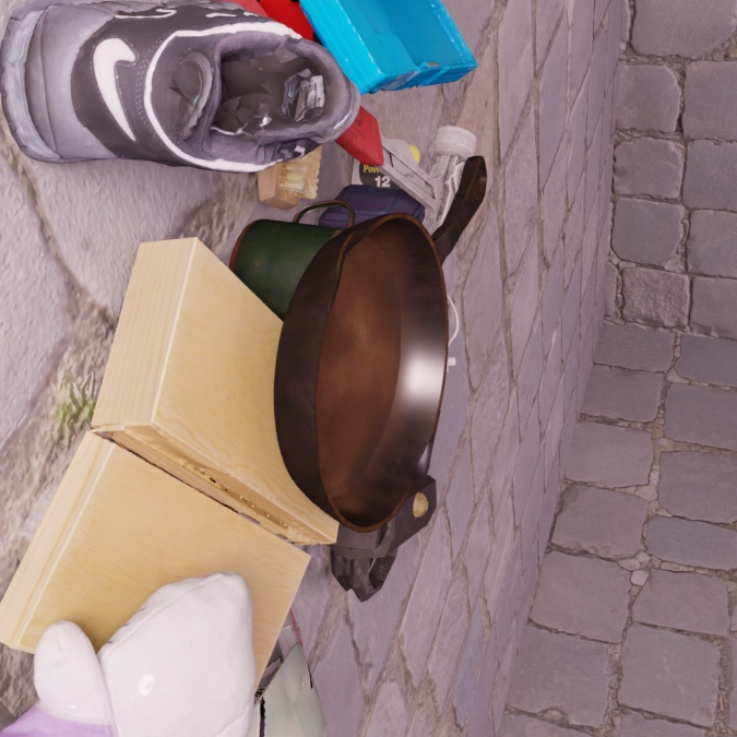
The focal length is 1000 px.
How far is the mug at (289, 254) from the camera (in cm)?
76.0
